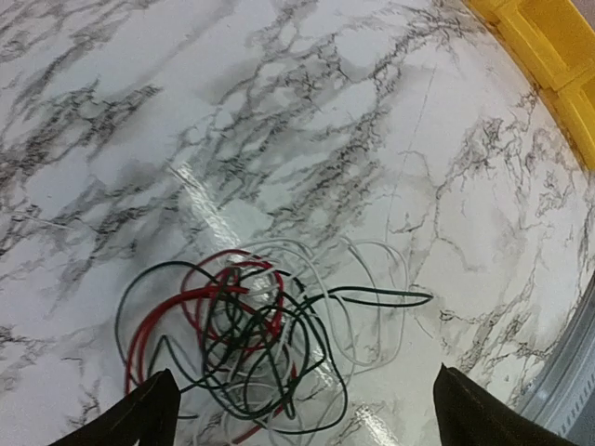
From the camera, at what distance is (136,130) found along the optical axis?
7.32 inches

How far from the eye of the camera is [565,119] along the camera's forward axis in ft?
0.908

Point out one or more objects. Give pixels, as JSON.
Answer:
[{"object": "cables", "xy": [246, 348]}]

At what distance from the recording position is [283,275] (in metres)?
0.189

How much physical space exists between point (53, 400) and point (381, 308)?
0.233 metres

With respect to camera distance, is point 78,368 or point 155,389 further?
point 78,368

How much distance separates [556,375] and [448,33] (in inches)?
14.74

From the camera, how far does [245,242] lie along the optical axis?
0.188 metres

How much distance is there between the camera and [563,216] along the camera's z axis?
0.840ft

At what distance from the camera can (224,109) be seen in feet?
0.659

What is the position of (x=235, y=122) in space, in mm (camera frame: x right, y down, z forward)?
(-46, -72, 201)

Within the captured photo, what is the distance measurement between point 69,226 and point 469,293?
0.287 metres

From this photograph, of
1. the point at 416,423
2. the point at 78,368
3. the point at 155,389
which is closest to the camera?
the point at 155,389

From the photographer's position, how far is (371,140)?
21.9cm

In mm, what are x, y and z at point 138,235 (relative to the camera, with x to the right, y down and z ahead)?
(-101, 4, 175)

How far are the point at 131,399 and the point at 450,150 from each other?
0.260 m

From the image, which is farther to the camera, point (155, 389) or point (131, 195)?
point (131, 195)

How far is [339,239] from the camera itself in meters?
0.200
